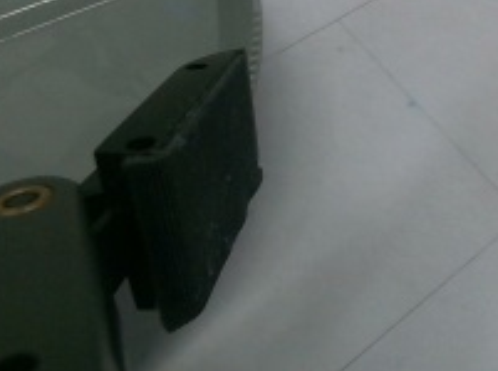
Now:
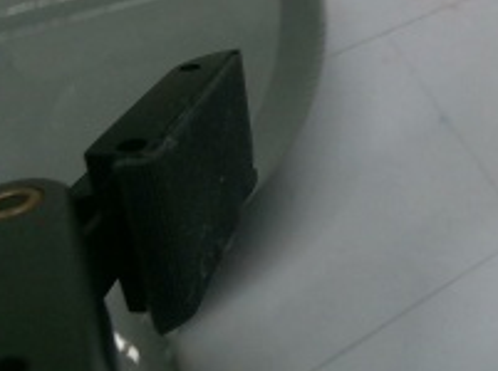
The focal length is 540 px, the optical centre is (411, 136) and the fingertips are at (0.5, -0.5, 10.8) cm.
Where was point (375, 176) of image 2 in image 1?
[344, 176]
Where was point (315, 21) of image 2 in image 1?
[252, 18]
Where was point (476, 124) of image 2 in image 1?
[450, 105]
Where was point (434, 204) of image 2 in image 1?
[414, 197]
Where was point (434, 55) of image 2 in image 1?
[395, 37]
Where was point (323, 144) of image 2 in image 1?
[281, 148]
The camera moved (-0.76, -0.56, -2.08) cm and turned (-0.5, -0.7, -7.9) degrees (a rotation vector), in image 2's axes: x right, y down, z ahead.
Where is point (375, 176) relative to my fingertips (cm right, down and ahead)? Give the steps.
In image 1: (344, 176)
Lens distortion: small
With the camera's turn undone = (344, 176) rotated by (0.5, 0.7, 7.9) degrees = (346, 162)
Shift in x = 346 − 375 = -29 px
Pixels from centre = 346 − 411 = -65 px
Depth = (focal length × move right − pixels from centre × move ahead) / shift = (540 × (-0.76) − (-65) × (-2.08)) / (-29) = (-410.4 − 135.2) / (-29) = -545.6 / (-29) = 18.8 cm
Right of the camera = (x − centre x) × depth / focal length = (375 − 411) × 18.8 / 540 = -1.3 cm
Down from the camera = (y − centre y) × depth / focal length = (176 − 136) × 18.8 / 540 = 1.4 cm
From the fingertips = (right, down, depth) − fingertips = (-1.3, 1.4, 18.8) − (0.5, -0.5, 10.8) = (-1.8, 1.9, 8.0) cm
Is that point where the fingertips would close? no
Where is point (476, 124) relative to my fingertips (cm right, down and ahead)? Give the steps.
In image 1: (450, 105)
Lens distortion: small
With the camera's turn undone = (450, 105) rotated by (0.5, 0.7, 7.9) degrees = (461, 106)
Shift in y = 106 − 124 = -18 px
Pixels from centre = 106 − 136 = -30 px
Depth = (focal length × move down − pixels from centre × move ahead) / shift = (540 × (-0.56) − (-30) × (-2.08)) / (-18) = (-302.4 − 62.4) / (-18) = -364.8 / (-18) = 20.3 cm
Right of the camera = (x − centre x) × depth / focal length = (476 − 411) × 20.3 / 540 = 2.4 cm
Down from the camera = (y − centre y) × depth / focal length = (124 − 136) × 20.3 / 540 = -0.5 cm
From the fingertips = (right, down, depth) − fingertips = (2.4, -0.5, 20.3) − (0.5, -0.5, 10.8) = (1.9, 0.0, 9.5) cm
Is that point where the fingertips would close? no
